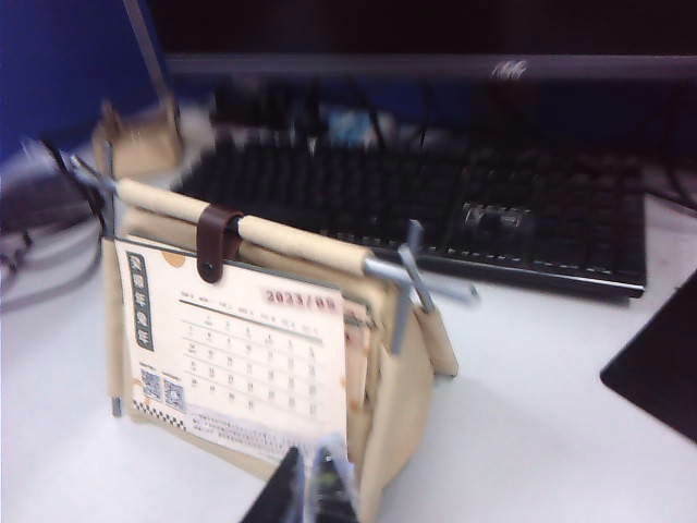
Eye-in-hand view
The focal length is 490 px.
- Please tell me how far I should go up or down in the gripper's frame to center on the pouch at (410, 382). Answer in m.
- It's 0.093 m down in the gripper's frame.
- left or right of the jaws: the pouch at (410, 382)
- Right!
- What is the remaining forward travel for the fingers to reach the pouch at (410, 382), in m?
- Around 0.110 m to go.
